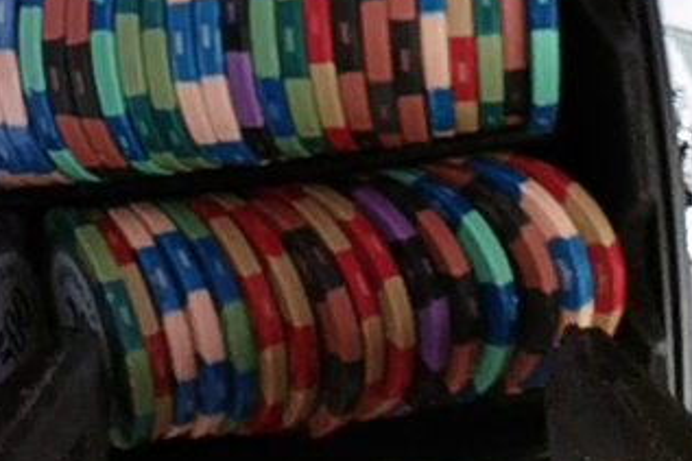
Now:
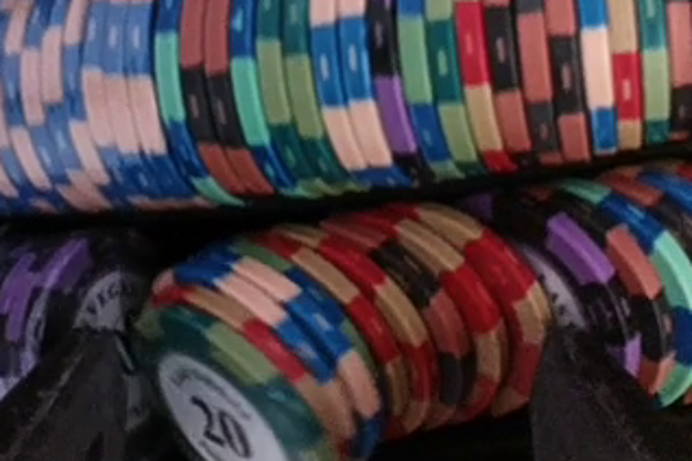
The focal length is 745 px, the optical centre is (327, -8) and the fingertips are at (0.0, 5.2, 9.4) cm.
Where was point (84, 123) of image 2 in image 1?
out of view
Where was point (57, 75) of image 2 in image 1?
out of view
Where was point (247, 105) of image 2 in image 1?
[105, 78]
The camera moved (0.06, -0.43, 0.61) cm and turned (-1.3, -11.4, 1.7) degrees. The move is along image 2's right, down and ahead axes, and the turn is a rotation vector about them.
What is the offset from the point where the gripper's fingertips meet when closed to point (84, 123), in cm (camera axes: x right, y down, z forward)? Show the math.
Same point in image 1: out of view, so can't triangulate
Depth by eye ≈ 9.4 cm
Right of the camera ≈ -3.2 cm
Down from the camera ≈ 1.7 cm
From the fingertips = (right, down, depth) - fingertips = (-3.2, 1.7, 9.4) - (0.0, 5.2, 9.4) = (-3.2, -3.5, 0.0) cm
Between the fingers? no
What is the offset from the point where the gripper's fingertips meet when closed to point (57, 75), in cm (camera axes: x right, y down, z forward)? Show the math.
Same point in image 1: out of view, so can't triangulate
Depth by eye ≈ 9.5 cm
Right of the camera ≈ -3.6 cm
Down from the camera ≈ 1.1 cm
From the fingertips = (right, down, depth) - fingertips = (-3.6, 1.1, 9.5) - (0.0, 5.2, 9.4) = (-3.6, -4.1, 0.1) cm
Between the fingers? no
